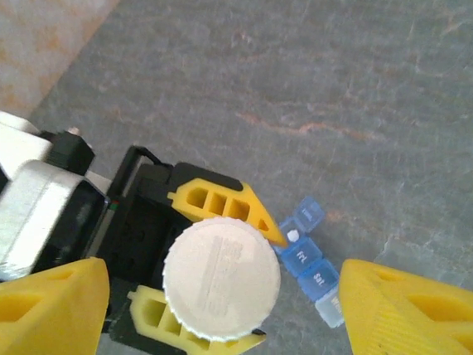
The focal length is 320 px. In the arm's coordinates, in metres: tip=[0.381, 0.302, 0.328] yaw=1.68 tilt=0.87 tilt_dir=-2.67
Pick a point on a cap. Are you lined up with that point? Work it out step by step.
Cap: at (221, 279)
Where the gripper would land if lowered vertically: (244, 274)
Gap right in the image ≈ -0.007 m
Gap up in the image ≈ -0.001 m
Image right, in the arm's axes = (cos(yaw), sin(yaw)) = (cos(1.68), sin(1.68)) = (-0.109, 0.994)
Image up, in the arm's axes = (-sin(yaw), cos(yaw)) = (-0.994, -0.109)
Move = gap right × image right + gap up × image up = -0.007 × (-0.109, 0.994) + (-0.001) × (-0.994, -0.109) = (0.002, -0.007) m
Goal = tip + move = (0.381, 0.302) + (0.002, -0.007) = (0.383, 0.295) m
Length of the move = √(0.002² + (-0.007)²) = 0.007 m
Lined up (within 0.02 m)? 0.007 < 0.02, so yes
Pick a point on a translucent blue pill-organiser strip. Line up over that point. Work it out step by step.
Translucent blue pill-organiser strip: at (309, 260)
Where the gripper would land if lowered vertically: (244, 274)
Gap right in the image ≈ -0.016 m (measured in the arm's xy plane; from this camera angle, the point appears right of the landing spot)
Gap up in the image ≈ 0.010 m
Image right, in the arm's axes = (cos(yaw), sin(yaw)) = (cos(1.68), sin(1.68)) = (-0.109, 0.994)
Image up, in the arm's axes = (-sin(yaw), cos(yaw)) = (-0.994, -0.109)
Move = gap right × image right + gap up × image up = -0.016 × (-0.109, 0.994) + 0.010 × (-0.994, -0.109) = (-0.008, -0.017) m
Goal = tip + move = (0.381, 0.302) + (-0.008, -0.017) = (0.373, 0.285) m
Length of the move = √((-0.008)² + (-0.017)²) = 0.019 m
Already lined up (within 0.02 m)? 0.019 < 0.02, so yes
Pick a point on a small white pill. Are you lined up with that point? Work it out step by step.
Small white pill: at (292, 235)
Where the gripper would land if lowered vertically: (244, 274)
Gap right in the image ≈ -0.033 m (measured in the arm's xy plane; from this camera angle, the point appears right of the landing spot)
Gap up in the image ≈ 0.038 m
Image right, in the arm's axes = (cos(yaw), sin(yaw)) = (cos(1.68), sin(1.68)) = (-0.109, 0.994)
Image up, in the arm's axes = (-sin(yaw), cos(yaw)) = (-0.994, -0.109)
Move = gap right × image right + gap up × image up = -0.033 × (-0.109, 0.994) + 0.038 × (-0.994, -0.109) = (-0.034, -0.037) m
Goal = tip + move = (0.381, 0.302) + (-0.034, -0.037) = (0.347, 0.265) m
Length of the move = √((-0.034)² + (-0.037)²) = 0.050 m
Lined up (within 0.02 m)? 0.050 ≥ 0.02, so no
